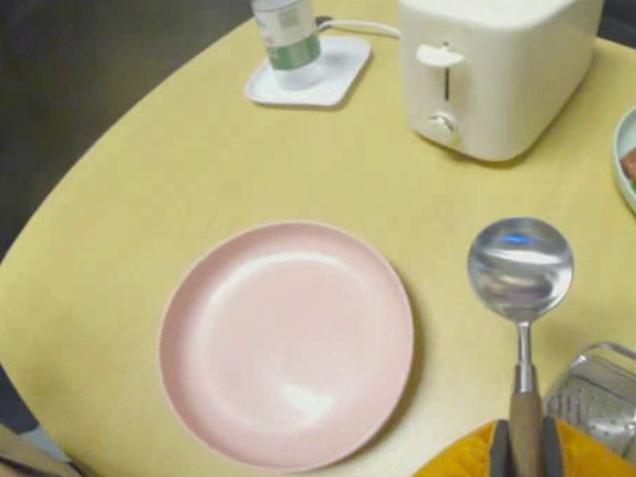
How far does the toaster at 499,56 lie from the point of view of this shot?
11.4 inches

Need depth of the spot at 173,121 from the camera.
23.1 inches

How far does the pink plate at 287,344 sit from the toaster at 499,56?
11.6 inches

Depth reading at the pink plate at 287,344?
14.1 inches

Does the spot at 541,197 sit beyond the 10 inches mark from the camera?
yes

